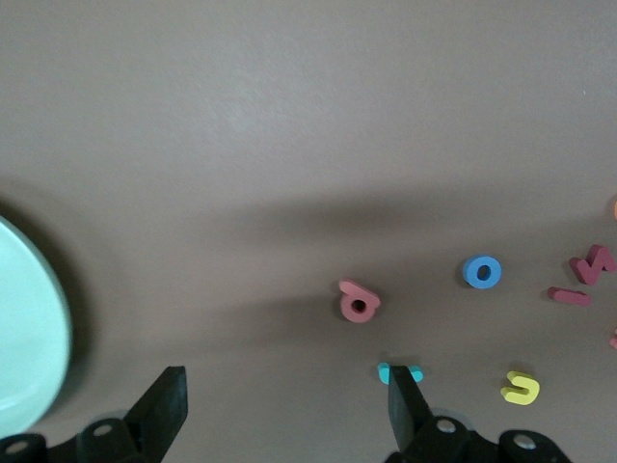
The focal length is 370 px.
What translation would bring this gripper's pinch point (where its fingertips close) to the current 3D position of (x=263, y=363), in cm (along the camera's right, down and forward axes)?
(-2.6, 3.5, 11.9)

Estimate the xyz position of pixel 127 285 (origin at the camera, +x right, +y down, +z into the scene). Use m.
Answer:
(-0.133, 0.036, 0.269)

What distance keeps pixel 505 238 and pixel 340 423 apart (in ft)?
0.622

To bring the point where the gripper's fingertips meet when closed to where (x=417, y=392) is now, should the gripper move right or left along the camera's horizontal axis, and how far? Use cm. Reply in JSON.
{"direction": "right", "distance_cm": 4.7}

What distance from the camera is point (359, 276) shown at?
27.0 centimetres

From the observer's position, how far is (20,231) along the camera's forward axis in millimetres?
259

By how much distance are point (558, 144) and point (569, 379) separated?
0.182 meters

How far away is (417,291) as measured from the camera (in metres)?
0.273

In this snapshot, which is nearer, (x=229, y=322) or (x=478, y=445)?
(x=478, y=445)

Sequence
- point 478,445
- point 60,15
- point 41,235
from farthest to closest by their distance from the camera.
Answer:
point 41,235 → point 60,15 → point 478,445

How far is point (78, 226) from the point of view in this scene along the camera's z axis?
25.9cm

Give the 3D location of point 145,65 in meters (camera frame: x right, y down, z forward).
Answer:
(-0.107, -0.110, 0.239)

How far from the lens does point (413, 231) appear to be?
0.263 metres

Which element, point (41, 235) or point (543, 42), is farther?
point (41, 235)

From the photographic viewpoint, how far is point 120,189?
0.836 feet

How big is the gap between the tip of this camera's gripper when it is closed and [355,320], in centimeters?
11.3

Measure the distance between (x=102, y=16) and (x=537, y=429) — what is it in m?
0.435

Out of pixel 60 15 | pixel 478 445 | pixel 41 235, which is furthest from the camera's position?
pixel 41 235

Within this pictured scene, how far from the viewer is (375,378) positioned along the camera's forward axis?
287mm

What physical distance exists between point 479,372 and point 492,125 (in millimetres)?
184

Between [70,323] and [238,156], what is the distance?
17.7cm

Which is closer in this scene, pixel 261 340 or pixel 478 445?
pixel 478 445

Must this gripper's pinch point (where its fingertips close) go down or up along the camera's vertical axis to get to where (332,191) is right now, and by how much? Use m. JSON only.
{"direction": "up", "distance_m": 0.093}

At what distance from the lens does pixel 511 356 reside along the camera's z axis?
285 mm

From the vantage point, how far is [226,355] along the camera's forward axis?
0.282 metres

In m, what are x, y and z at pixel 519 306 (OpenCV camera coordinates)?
(0.155, 0.052, 0.276)

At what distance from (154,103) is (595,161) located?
0.300 m
